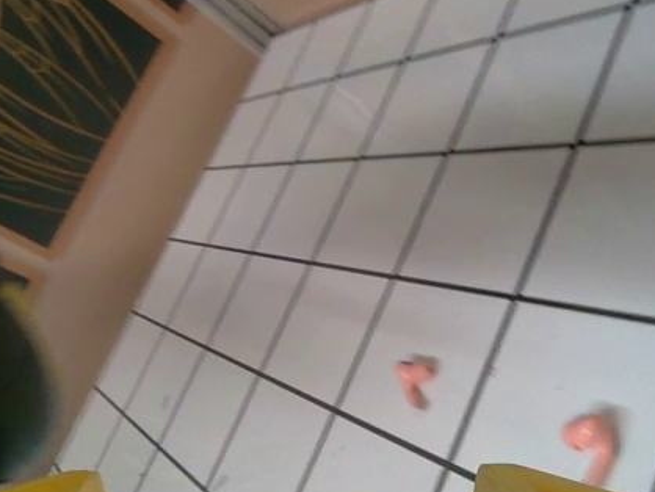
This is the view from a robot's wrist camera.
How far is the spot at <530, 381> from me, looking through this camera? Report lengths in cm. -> 32.5cm
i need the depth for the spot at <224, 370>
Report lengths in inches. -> 20.9in
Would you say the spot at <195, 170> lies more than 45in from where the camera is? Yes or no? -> No
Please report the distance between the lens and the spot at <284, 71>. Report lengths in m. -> 0.745m
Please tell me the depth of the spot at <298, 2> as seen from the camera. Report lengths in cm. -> 79.5cm
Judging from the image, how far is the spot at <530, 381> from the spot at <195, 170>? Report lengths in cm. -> 59.5cm
